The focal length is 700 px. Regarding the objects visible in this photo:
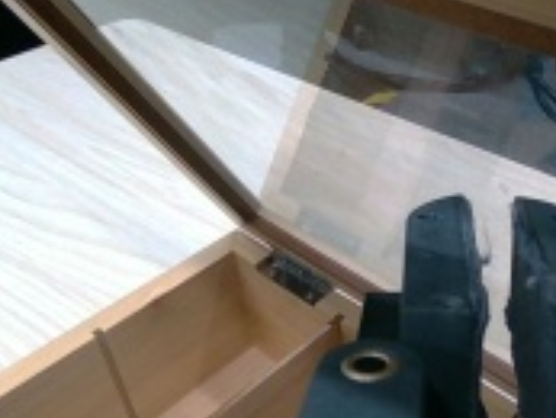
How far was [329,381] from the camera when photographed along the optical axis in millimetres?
69

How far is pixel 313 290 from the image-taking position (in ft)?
1.007

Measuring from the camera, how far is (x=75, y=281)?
447 mm

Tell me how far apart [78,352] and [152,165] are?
25.8 cm

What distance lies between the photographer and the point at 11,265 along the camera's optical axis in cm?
46.8

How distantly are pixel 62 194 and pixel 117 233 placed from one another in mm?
67

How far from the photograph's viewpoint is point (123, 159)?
0.554 m

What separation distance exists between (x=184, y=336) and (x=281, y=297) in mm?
50

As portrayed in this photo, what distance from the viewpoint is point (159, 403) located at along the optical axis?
34.6cm

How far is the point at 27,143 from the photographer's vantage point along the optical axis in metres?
0.586

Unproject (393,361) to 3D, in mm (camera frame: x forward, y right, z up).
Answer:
(70, 12, -16)

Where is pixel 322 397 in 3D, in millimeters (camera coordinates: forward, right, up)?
(67, 4, -18)

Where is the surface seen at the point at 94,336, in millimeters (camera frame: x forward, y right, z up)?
(304, -71, -51)

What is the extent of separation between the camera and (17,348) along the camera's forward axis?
410mm

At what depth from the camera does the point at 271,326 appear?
0.344m
